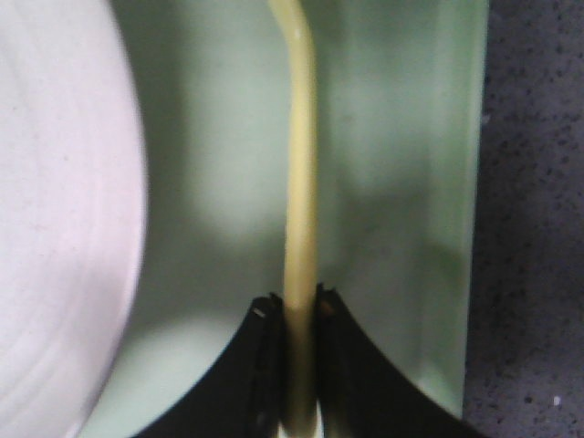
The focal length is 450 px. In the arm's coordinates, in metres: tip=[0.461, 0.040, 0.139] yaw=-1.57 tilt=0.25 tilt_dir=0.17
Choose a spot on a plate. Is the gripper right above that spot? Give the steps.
Plate: at (71, 160)
Going straight down, the gripper lands at: (300, 331)
Gap right in the picture ≈ -0.061 m
Gap up in the picture ≈ 0.046 m
Picture right, in the arm's axes = (cos(yaw), sin(yaw)) = (cos(-1.57), sin(-1.57)) = (0.001, -1.000)
Picture up, in the arm's axes = (-sin(yaw), cos(yaw)) = (1.000, 0.001)
Move = gap right × picture right + gap up × picture up = -0.061 × (0.001, -1.000) + 0.046 × (1.000, 0.001) = (0.046, 0.061) m
Goal = tip + move = (0.461, 0.040) + (0.046, 0.061) = (0.507, 0.101) m
Distance to move = √(0.046² + 0.061²) = 0.076 m
Lined up (within 0.02 m)? 0.076 ≥ 0.02, so no
